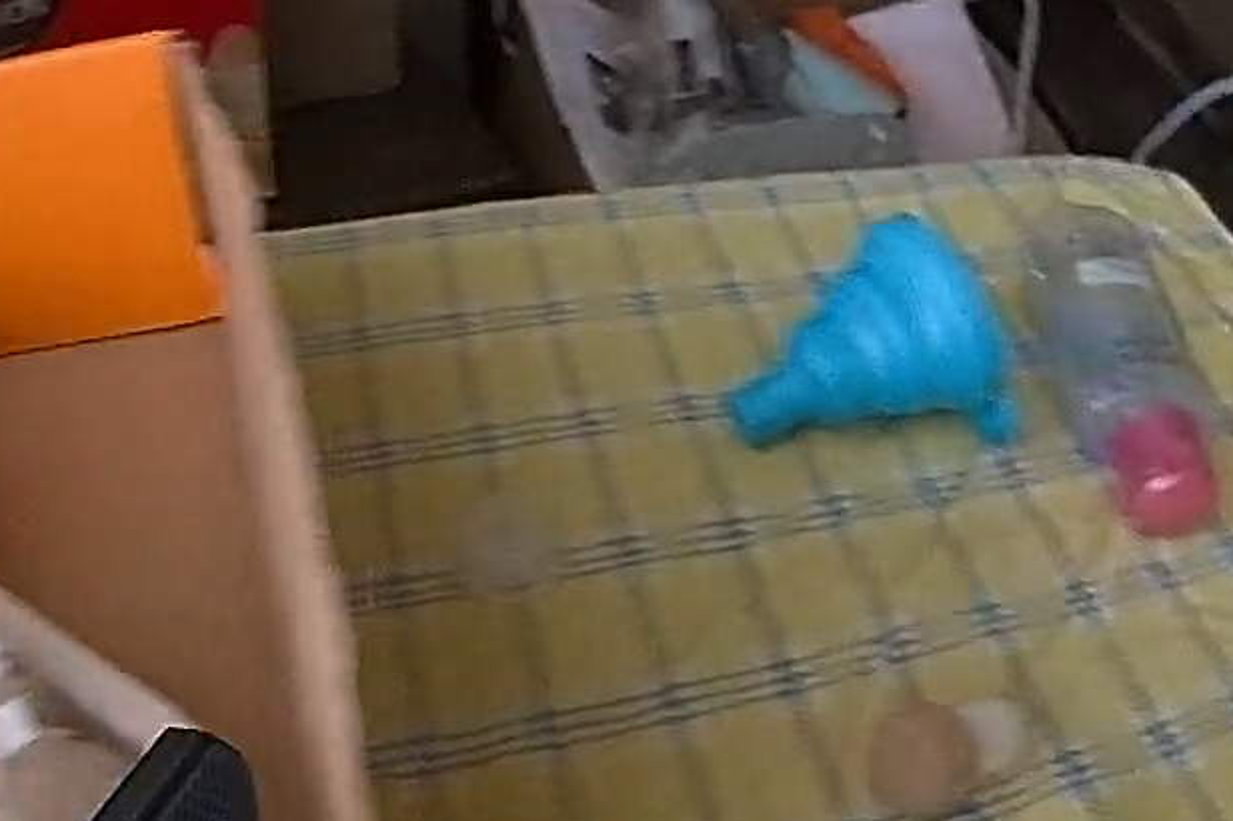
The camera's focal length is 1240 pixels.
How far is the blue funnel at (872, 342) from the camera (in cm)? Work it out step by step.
Actual size ≈ 5.4 cm
Opposite edges: (872, 229), (873, 421)
Apparent size = √((873 − 872)² + (421 − 229)²) = 192 px
Depth = focal length × actual size / apparent size = 1240 × 5.4 / 192 = 34.9 cm
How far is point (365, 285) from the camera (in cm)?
37.2
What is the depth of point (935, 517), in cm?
33.9
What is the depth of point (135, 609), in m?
0.271
